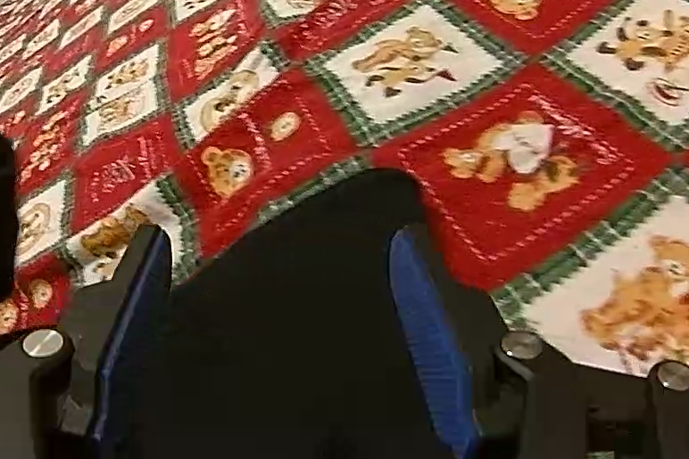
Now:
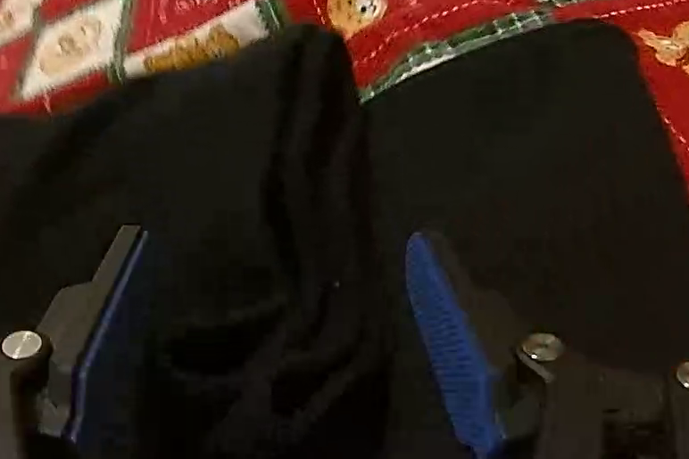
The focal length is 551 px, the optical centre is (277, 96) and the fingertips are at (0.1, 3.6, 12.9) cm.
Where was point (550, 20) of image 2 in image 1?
[366, 163]
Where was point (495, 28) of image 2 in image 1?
[323, 178]
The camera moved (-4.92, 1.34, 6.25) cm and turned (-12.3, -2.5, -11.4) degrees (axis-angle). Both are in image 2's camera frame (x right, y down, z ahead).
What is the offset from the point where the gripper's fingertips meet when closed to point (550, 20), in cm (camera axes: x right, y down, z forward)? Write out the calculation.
In image 1: (366, 163)
Lens distortion: too large to triangulate
Estimated depth ≈ 18.0 cm
Right of the camera ≈ 9.9 cm
Down from the camera ≈ -2.8 cm
From the fingertips = (right, down, depth) − fingertips = (9.9, -2.8, 18.0) − (0.1, 3.6, 12.9) = (9.8, -6.4, 5.1) cm
Between the fingers? no
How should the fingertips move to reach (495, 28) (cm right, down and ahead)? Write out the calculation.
In image 1: (323, 178)
Lens distortion: too large to triangulate
Estimated depth ≈ 18.6 cm
Right of the camera ≈ 7.9 cm
Down from the camera ≈ -2.5 cm
From the fingertips = (right, down, depth) − fingertips = (7.9, -2.5, 18.6) − (0.1, 3.6, 12.9) = (7.8, -6.1, 5.7) cm
Between the fingers? no
